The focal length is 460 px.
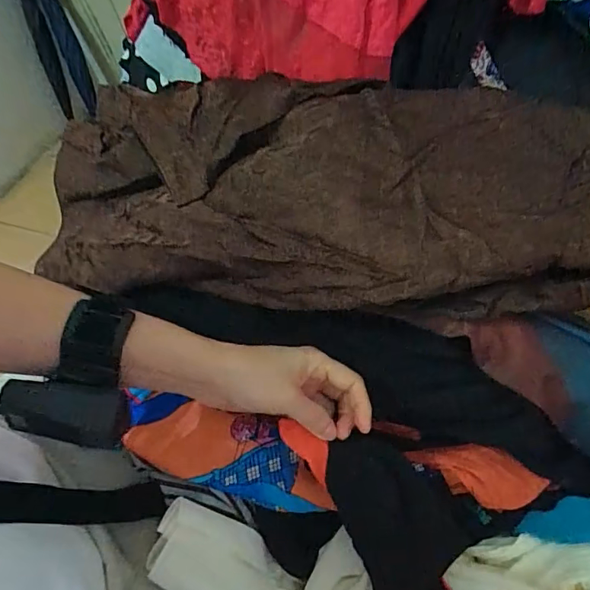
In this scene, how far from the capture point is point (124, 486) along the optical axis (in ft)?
1.318

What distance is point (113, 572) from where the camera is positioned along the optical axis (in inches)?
13.22

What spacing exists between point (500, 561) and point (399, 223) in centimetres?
30.5

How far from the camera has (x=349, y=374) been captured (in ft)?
1.100

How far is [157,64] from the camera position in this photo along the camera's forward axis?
1.615ft

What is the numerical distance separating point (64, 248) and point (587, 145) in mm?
456

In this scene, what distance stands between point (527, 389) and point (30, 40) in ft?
4.741

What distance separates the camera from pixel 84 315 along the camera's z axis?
0.302 m

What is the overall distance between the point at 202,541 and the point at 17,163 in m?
1.530

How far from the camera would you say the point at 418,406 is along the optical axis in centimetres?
36.9

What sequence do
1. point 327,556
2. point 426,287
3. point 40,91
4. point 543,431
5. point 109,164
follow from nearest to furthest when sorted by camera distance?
1. point 426,287
2. point 543,431
3. point 327,556
4. point 109,164
5. point 40,91

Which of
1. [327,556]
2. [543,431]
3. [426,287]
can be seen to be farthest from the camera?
[327,556]

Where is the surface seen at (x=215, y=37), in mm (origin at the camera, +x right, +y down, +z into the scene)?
(-67, -225, 432)

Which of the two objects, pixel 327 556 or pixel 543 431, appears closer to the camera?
pixel 543 431

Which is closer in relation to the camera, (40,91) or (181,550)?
(181,550)

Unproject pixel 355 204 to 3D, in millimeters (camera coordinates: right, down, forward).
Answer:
(45, -65, 333)

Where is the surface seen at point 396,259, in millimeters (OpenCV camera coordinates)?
(72, -25, 316)

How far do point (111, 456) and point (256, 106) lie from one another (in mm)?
320

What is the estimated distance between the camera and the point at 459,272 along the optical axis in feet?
1.009

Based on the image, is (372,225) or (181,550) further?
(181,550)

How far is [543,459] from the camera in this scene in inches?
14.44

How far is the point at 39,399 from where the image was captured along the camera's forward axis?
29.6 centimetres

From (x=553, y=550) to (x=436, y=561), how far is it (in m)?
0.105
